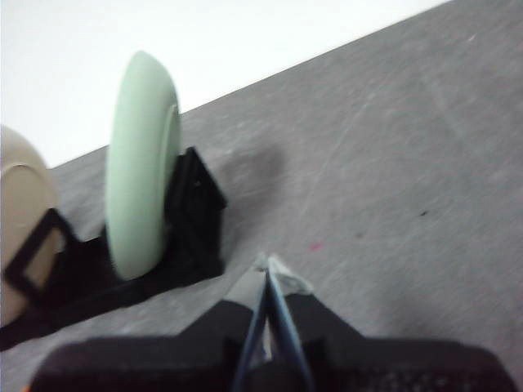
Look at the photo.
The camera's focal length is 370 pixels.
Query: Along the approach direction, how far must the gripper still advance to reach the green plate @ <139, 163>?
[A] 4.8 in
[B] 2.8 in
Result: A
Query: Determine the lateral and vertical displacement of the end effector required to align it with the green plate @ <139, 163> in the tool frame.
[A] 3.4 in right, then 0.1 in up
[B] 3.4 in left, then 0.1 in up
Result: B
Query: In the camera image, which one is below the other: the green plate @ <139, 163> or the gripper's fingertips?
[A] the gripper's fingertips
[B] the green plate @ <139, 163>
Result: A
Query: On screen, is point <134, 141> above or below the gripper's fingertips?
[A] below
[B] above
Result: B
